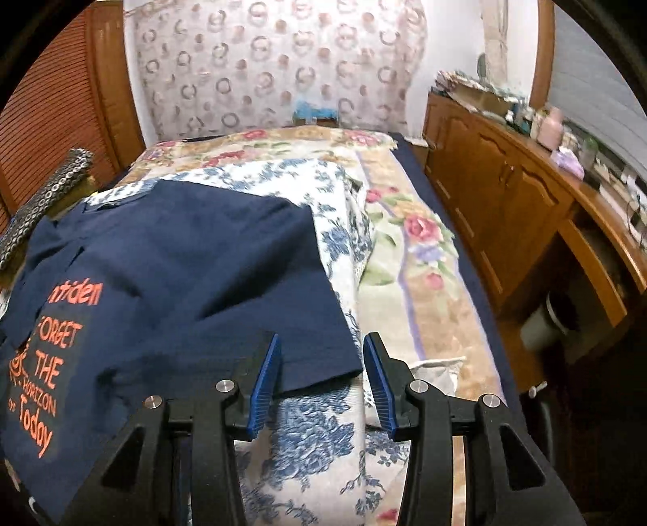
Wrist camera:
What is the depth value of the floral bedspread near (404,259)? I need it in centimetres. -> 55.0 centimetres
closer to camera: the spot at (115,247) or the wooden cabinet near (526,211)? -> the spot at (115,247)
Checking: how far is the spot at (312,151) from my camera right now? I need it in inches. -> 38.4 inches
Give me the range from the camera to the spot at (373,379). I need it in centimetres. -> 9.4 centimetres
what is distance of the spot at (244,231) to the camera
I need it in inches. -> 7.6 inches
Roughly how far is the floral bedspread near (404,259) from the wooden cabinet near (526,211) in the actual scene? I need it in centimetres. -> 67.8 centimetres
